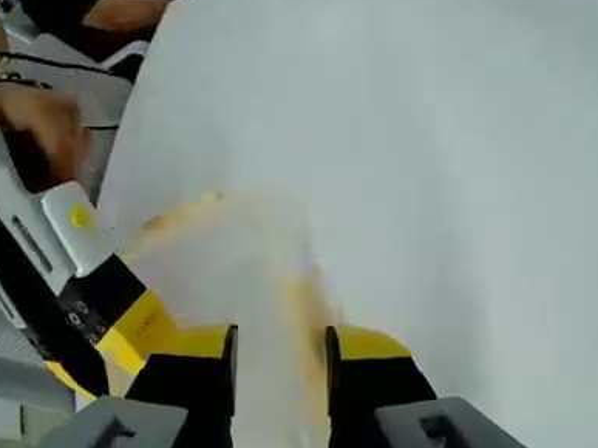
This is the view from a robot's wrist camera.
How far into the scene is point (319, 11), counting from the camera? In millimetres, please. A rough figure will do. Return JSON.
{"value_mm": 323}
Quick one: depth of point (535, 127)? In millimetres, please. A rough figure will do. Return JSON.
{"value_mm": 192}
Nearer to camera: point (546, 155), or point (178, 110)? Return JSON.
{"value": "point (546, 155)"}
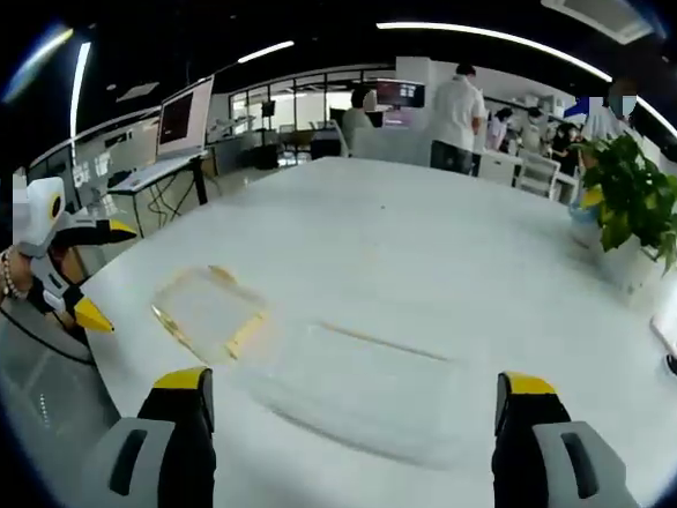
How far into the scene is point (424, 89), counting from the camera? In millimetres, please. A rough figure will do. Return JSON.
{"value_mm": 2625}
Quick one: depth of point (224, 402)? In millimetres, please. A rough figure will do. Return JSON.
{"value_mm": 172}
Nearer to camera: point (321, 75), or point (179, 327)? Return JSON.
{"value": "point (179, 327)"}
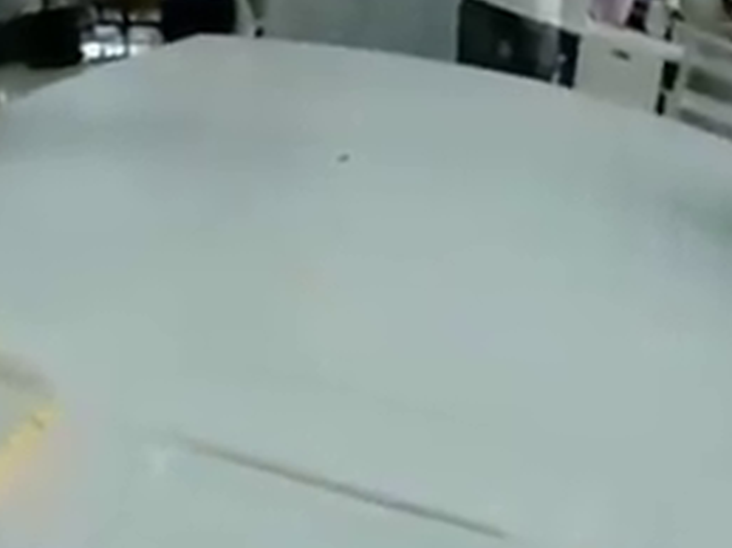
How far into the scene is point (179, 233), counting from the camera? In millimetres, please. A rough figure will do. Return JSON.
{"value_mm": 397}
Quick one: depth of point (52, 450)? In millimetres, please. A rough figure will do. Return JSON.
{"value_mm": 224}
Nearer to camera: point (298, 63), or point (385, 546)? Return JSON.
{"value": "point (385, 546)"}
